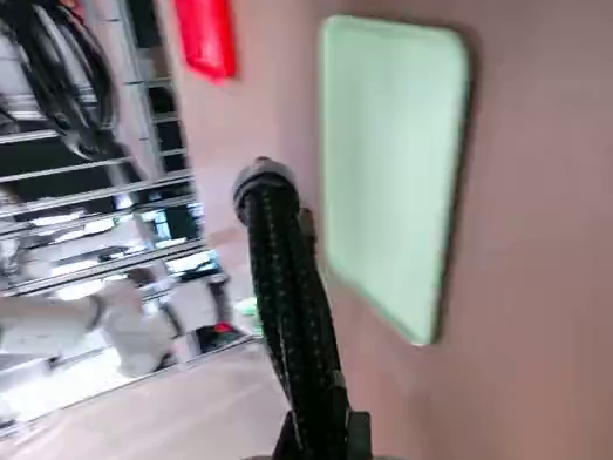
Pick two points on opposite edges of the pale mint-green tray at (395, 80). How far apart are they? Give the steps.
Physical span ~ 38.1 cm
Edge pixels: (379, 311), (397, 24)
Span in the image = sqrt((397 - 379)**2 + (311 - 24)**2) = 288 px
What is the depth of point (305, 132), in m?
0.741
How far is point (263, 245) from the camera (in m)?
0.148
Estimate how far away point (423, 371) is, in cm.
63.8
